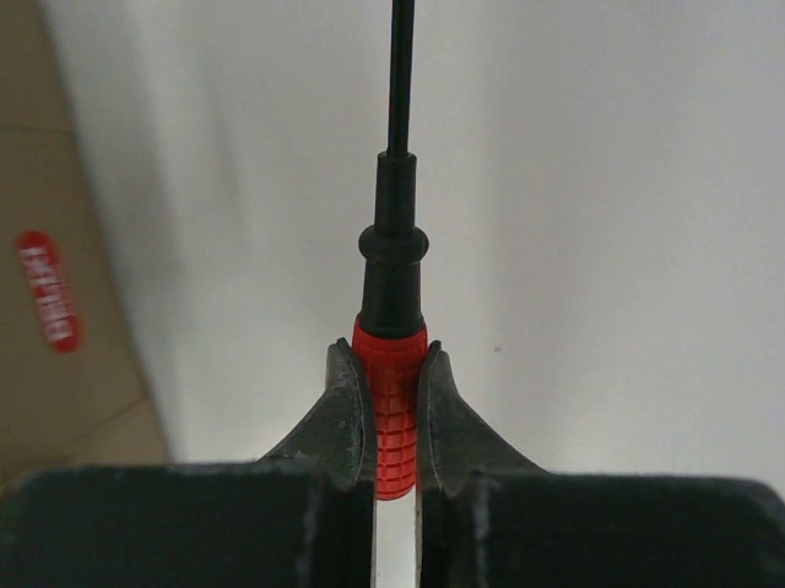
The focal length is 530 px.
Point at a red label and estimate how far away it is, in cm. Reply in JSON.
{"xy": [38, 251], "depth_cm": 31.9}
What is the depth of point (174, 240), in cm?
37.1
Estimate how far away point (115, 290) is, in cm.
38.3
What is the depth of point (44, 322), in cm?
31.7
